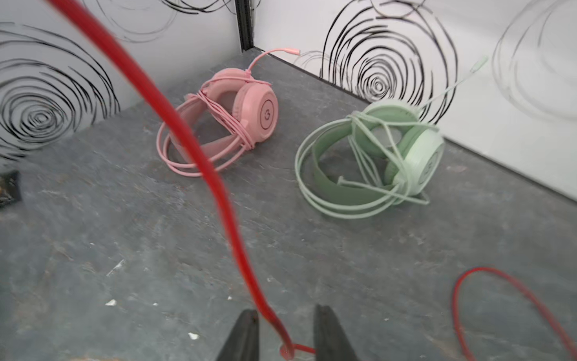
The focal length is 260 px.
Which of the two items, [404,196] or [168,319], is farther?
[404,196]

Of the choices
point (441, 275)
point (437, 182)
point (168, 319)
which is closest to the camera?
point (168, 319)

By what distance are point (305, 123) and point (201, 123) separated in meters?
0.22

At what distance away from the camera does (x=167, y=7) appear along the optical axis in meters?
0.60

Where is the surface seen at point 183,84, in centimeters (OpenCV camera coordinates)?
(-26.2, -22.4, 64.0)

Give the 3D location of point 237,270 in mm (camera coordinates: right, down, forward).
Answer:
(-70, 113, 362)

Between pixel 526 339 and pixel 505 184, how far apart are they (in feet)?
0.77

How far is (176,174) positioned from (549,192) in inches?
24.90

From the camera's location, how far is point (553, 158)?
1.475ft

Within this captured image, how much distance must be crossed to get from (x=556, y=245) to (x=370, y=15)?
1.591 ft

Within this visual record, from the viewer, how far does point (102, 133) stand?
530mm

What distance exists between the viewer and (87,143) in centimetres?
51.3

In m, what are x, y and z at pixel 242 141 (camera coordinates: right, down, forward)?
(-0.081, -0.064, 0.457)

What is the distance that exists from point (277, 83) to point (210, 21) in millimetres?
263

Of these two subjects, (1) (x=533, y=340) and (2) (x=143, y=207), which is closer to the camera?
(1) (x=533, y=340)

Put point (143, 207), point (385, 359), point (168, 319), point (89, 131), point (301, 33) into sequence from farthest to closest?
1. point (301, 33)
2. point (89, 131)
3. point (143, 207)
4. point (168, 319)
5. point (385, 359)

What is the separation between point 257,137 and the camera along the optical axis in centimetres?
47.1

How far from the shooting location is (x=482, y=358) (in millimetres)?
303

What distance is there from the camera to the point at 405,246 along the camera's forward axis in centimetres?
38.2

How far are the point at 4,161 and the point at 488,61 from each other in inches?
36.75

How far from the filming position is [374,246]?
1.258ft

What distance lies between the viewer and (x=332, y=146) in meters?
0.51

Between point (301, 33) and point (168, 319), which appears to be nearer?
point (168, 319)
